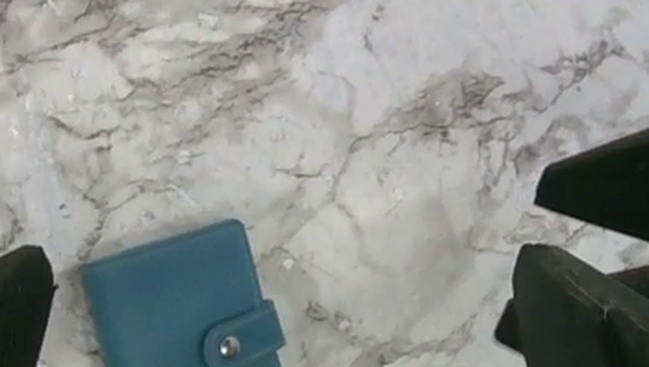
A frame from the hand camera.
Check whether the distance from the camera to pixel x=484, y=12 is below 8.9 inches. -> no
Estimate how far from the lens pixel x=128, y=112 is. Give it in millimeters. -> 353 millimeters
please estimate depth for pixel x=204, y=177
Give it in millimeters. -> 372 millimeters
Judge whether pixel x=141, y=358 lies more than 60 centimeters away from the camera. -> no
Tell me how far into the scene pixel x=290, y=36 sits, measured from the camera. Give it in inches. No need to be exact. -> 16 inches
